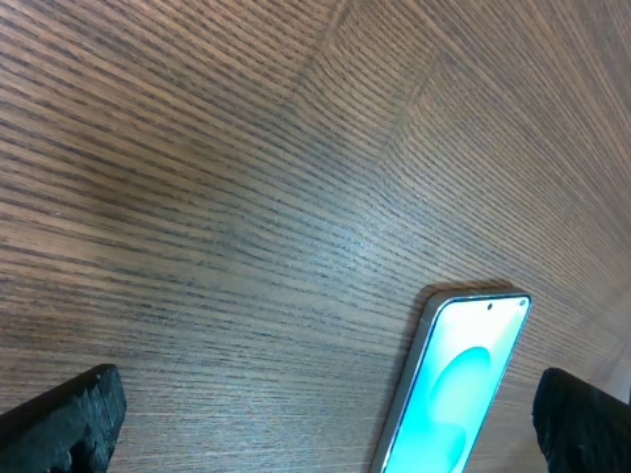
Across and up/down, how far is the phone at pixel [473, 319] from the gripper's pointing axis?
0.060 m to the right, 0.041 m down
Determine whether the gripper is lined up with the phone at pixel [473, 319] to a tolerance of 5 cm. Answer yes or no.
no
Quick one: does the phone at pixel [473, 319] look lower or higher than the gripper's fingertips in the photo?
higher
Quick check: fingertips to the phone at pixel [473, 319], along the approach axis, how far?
0.079 m
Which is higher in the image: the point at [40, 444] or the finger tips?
the finger tips
